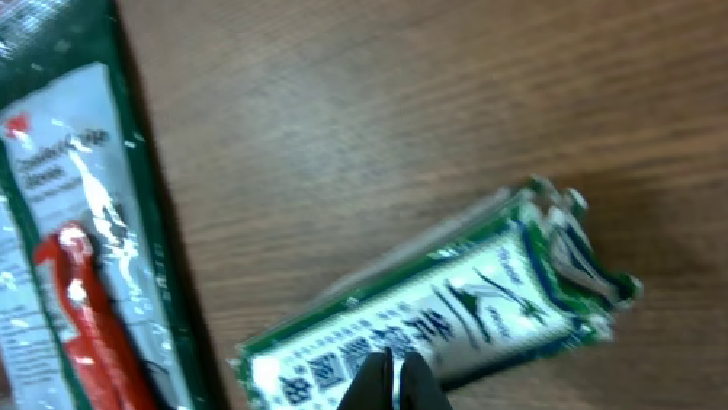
**Question:** Estimate the camera's range to point (159, 397). A rough figure will do.
**Answer:** 7in

**Question:** What distance is there between point (159, 397) and point (706, 205)? A rough figure will do.
**Answer:** 7in

**Question:** What's the camera's distance to point (394, 157)? A rough figure will do.
**Answer:** 5in

**Question:** dist point (696, 322) to point (281, 384)? A rough figure will do.
**Answer:** 4in

**Question:** Determine the distance from point (353, 361) to point (224, 372). A rough figure will do.
**Answer:** 4in

**Question:** I need to know: is point (224, 372) over 2.9in from the camera? Write 1 for yes and 0 for no.
**Answer:** 1

**Question:** Estimate the camera's range to point (281, 384). A rough figure will do.
**Answer:** 5in

**Question:** What distance is point (696, 322) from the camera at? A rough figure will do.
**Answer:** 4in

